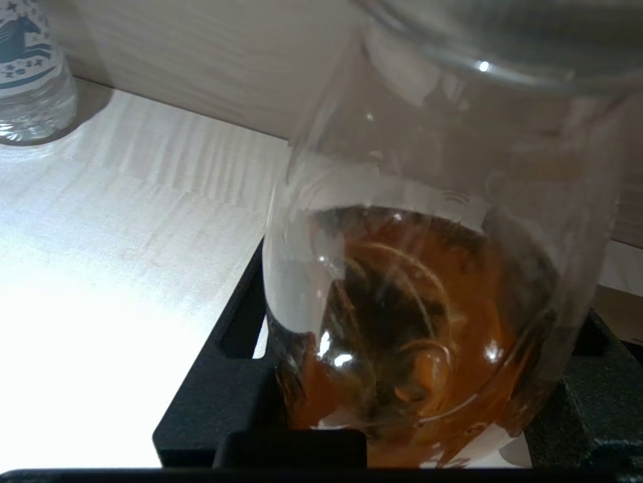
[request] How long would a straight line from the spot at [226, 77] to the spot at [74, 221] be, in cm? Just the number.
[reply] 12.9
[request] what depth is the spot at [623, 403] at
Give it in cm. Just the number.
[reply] 7.0
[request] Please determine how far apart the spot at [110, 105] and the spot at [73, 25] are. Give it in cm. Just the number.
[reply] 5.1
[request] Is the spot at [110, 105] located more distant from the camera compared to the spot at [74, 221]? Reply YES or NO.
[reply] YES
